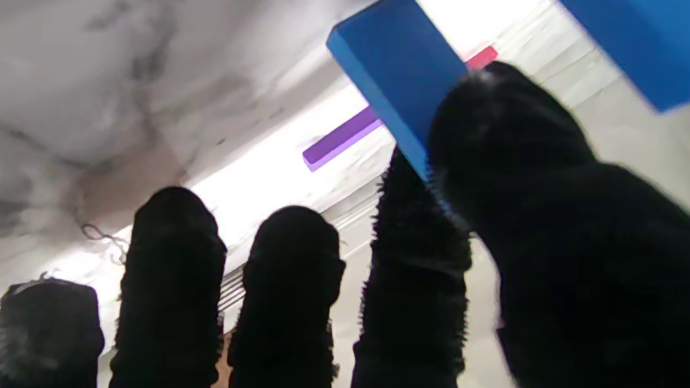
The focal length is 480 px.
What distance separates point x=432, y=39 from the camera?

roughly 10.7 cm

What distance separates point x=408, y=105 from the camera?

roughly 10.4 cm

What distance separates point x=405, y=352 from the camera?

roughly 12.1 cm

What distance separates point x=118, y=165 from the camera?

roughly 8.6 cm

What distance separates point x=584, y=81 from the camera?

roughly 95.4 cm

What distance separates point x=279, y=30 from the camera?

roughly 8.1 cm

